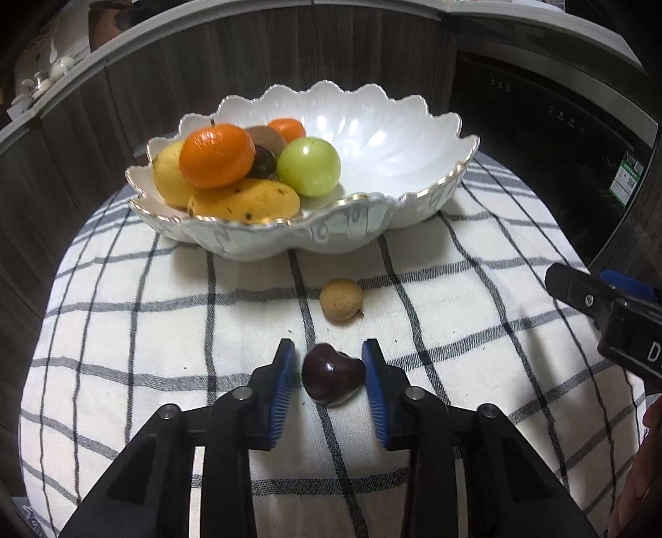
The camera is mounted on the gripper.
- the longan at (341, 304) distance from viewpoint: 0.13 metres
- measured depth of the checked cloth at (124, 331): 0.13 metres
- the dark cherry at (333, 379) range from camera: 0.10 metres
- depth reading for the bowl at (414, 207): 0.12 metres
